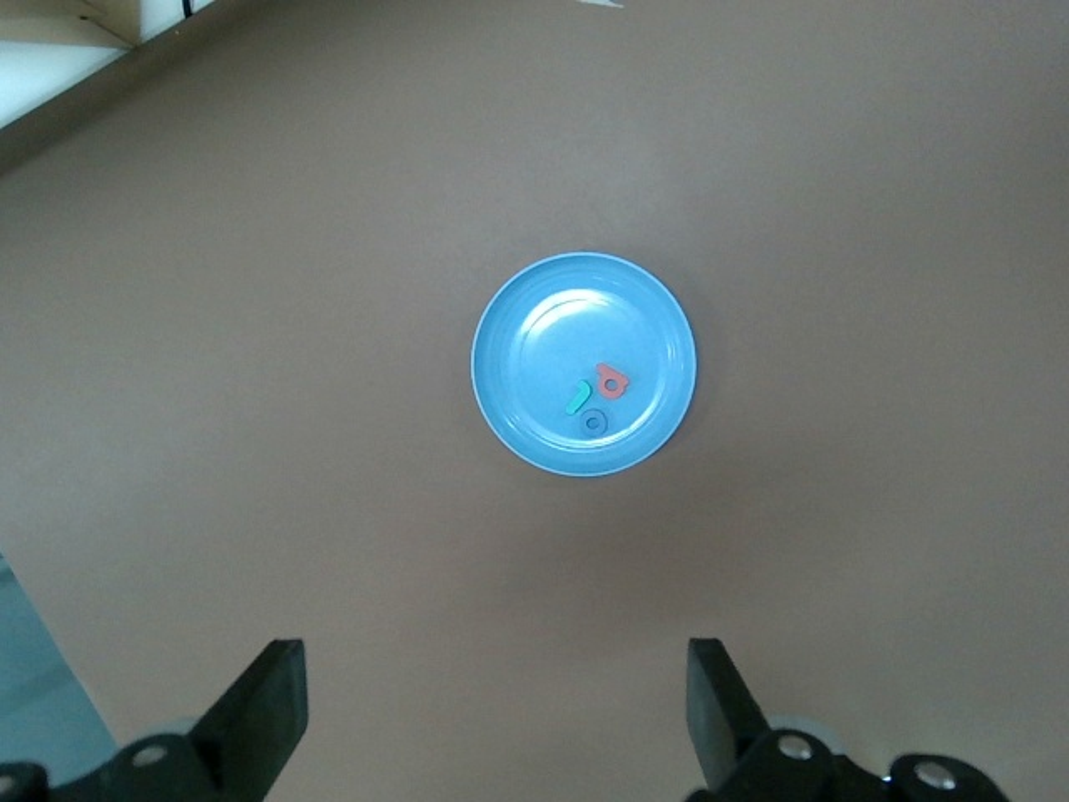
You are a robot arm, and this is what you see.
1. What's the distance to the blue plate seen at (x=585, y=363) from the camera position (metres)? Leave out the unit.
0.586
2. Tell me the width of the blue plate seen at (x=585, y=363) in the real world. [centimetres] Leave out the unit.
19.8
